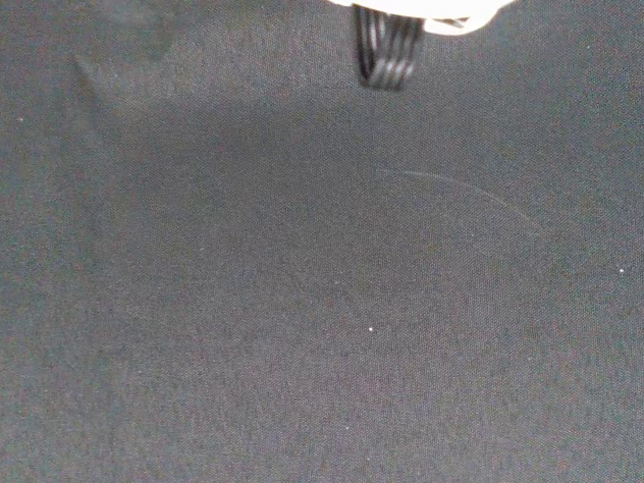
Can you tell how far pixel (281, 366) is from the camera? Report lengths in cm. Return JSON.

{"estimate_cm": 23.7}

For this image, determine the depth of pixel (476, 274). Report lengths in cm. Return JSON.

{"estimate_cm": 23.1}

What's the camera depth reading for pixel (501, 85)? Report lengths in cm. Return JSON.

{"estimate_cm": 22.5}

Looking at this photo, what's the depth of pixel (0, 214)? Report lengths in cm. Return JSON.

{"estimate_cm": 23.8}

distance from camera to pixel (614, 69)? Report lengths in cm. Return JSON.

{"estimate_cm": 22.3}

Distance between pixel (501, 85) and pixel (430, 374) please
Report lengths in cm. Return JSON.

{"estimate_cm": 11.0}

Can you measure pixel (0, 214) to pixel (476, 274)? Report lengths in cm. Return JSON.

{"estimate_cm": 18.0}

